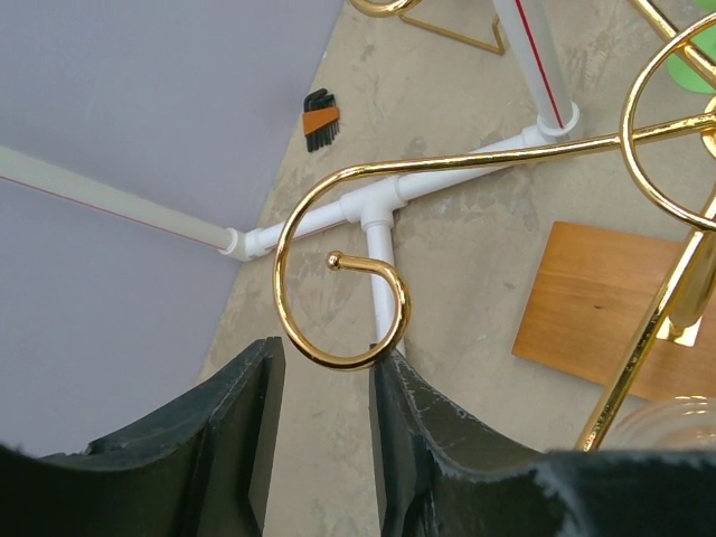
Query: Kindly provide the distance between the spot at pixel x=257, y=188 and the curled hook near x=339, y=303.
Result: 19.1 centimetres
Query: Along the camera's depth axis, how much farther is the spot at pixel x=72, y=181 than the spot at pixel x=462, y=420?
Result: by 32.5 centimetres
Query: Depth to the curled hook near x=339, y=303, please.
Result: 52.5 centimetres, roughly.
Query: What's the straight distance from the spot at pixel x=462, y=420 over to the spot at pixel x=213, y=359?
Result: 56.0 centimetres
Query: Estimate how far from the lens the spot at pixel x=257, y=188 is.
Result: Roughly 60.3 centimetres from the viewpoint.
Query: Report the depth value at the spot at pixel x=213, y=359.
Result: Around 60.1 centimetres.
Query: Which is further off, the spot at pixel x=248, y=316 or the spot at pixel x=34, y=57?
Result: The more distant is the spot at pixel x=248, y=316.
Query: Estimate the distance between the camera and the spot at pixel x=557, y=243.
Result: Somewhere near 40.8 centimetres.
